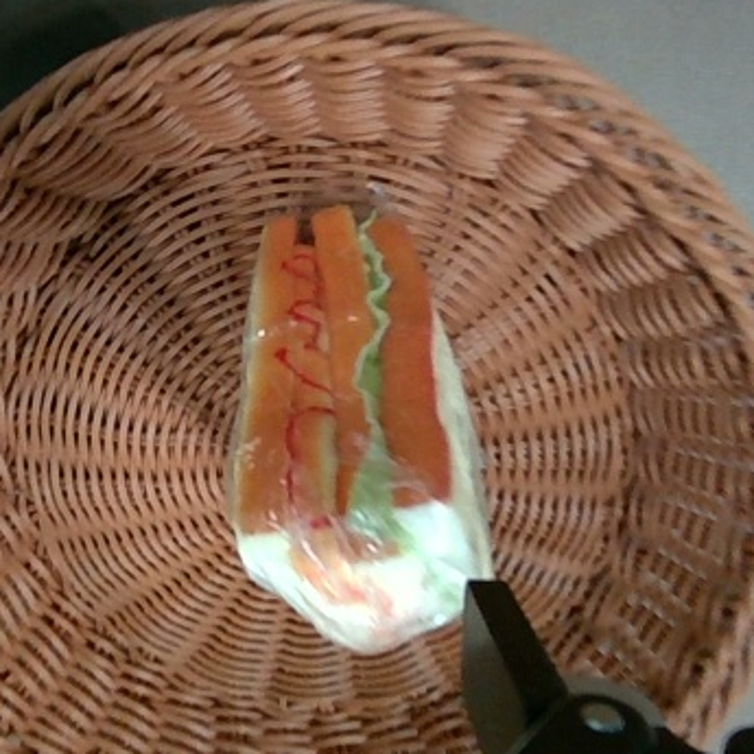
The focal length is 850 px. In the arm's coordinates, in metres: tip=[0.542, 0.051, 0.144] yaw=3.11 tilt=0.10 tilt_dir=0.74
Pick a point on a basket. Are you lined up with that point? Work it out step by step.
Basket: at (18, 355)
Going straight down, the gripper lands at: (232, 548)
Offset right in the image ≈ -0.090 m
Offset up in the image ≈ 0.009 m
Image right, in the arm's axes = (cos(yaw), sin(yaw)) = (cos(3.11), sin(3.11)) = (-1.000, 0.032)
Image up, in the arm's axes = (-sin(yaw), cos(yaw)) = (-0.032, -1.000)
Move = offset right × image right + offset up × image up = -0.090 × (-1.000, 0.032) + 0.009 × (-0.032, -1.000) = (0.090, -0.012) m
Goal = tip + move = (0.542, 0.051) + (0.090, -0.012) = (0.632, 0.039) m
Length of the move = √(0.090² + (-0.012)²) = 0.091 m
Lined up (within 0.02 m)? 0.091 ≥ 0.02, so no
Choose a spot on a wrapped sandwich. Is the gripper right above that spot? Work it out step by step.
Wrapped sandwich: at (355, 420)
Going straight down, the gripper lands at: (232, 548)
Offset right in the image ≈ 0.026 m
Offset up in the image ≈ 0.025 m
Image right, in the arm's axes = (cos(yaw), sin(yaw)) = (cos(3.11), sin(3.11)) = (-1.000, 0.032)
Image up, in the arm's axes = (-sin(yaw), cos(yaw)) = (-0.032, -1.000)
Move = offset right × image right + offset up × image up = 0.026 × (-1.000, 0.032) + 0.025 × (-0.032, -1.000) = (-0.027, -0.024) m
Goal = tip + move = (0.542, 0.051) + (-0.027, -0.024) = (0.515, 0.027) m
Length of the move = √((-0.027)² + (-0.024)²) = 0.036 m
Lined up (within 0.02 m)? 0.036 ≥ 0.02, so no
